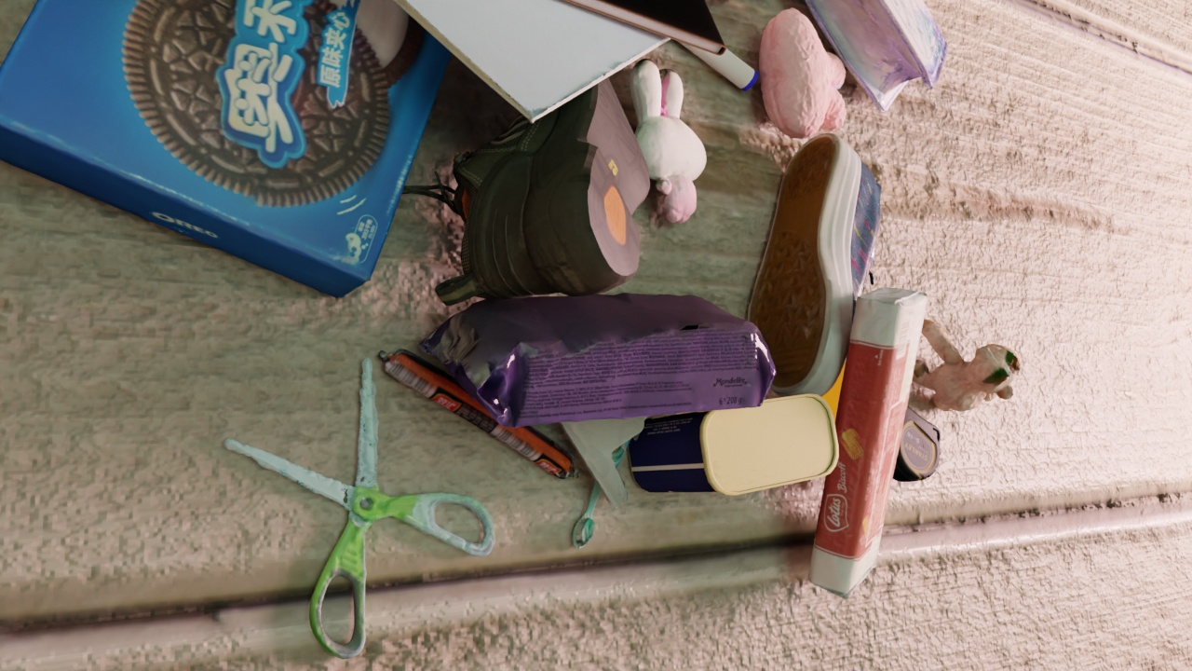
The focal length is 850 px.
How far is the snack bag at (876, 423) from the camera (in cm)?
63.3
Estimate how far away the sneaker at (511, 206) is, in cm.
54.8
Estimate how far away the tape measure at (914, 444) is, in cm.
72.9
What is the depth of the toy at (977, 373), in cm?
74.1
